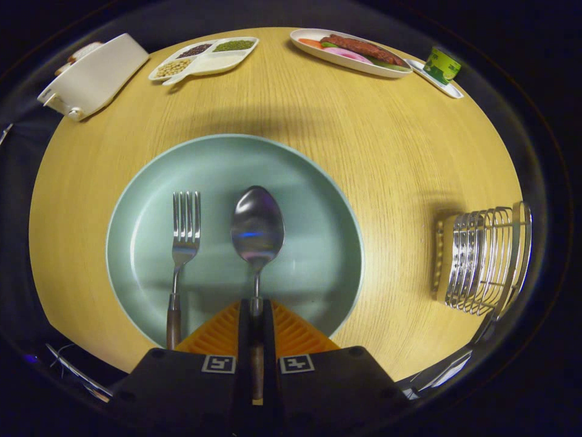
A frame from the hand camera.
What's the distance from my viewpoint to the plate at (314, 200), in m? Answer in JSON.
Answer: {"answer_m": 0.148}
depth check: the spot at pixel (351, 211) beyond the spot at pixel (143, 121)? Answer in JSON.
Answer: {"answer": false}
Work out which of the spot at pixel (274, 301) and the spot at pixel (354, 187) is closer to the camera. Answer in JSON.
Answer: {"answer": "spot at pixel (274, 301)"}
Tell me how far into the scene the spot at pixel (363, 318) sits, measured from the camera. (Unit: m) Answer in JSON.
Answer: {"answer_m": 0.147}
